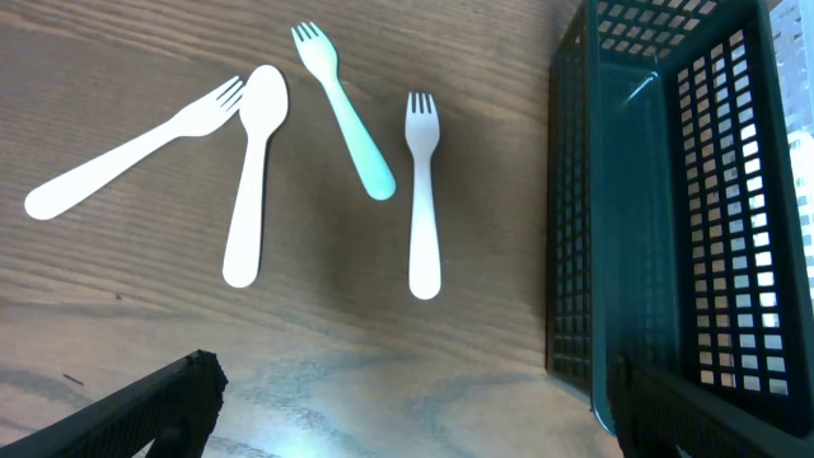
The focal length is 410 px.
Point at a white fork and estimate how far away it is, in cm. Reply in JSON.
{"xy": [422, 129], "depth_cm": 31.5}
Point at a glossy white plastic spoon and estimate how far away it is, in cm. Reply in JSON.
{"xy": [263, 106], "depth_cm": 30.3}
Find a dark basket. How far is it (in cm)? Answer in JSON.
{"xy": [677, 281], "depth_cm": 31.0}
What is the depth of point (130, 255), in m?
0.27
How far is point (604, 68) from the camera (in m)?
0.35
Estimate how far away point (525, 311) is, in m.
0.29
